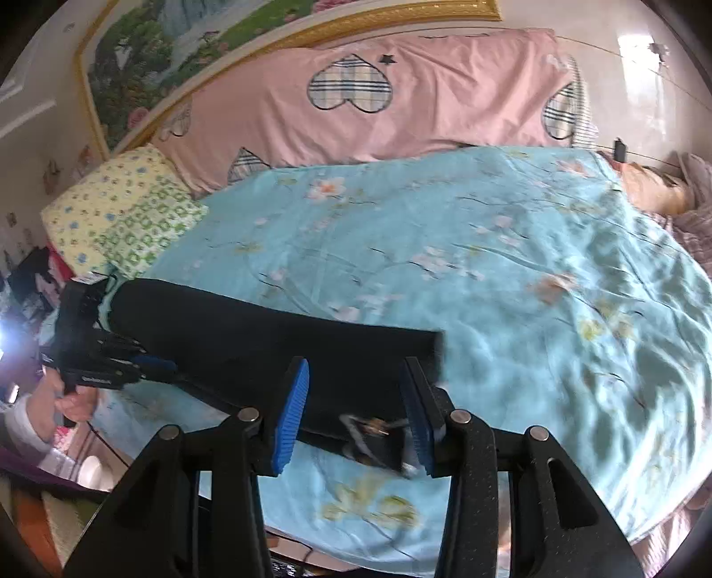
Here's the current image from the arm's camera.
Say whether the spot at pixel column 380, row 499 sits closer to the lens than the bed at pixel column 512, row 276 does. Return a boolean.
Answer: True
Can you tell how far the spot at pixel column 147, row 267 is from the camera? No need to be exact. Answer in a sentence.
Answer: The z-distance from the camera to the spot at pixel column 147, row 267 is 24 inches.
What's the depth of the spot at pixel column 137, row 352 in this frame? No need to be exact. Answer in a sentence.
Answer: Seen from the camera, the spot at pixel column 137, row 352 lies at a depth of 10 inches.
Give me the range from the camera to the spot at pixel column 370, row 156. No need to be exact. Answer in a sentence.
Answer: The spot at pixel column 370, row 156 is at a depth of 25 inches.
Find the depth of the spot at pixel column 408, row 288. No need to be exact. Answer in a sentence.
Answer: The distance from the camera to the spot at pixel column 408, row 288 is 11 inches.
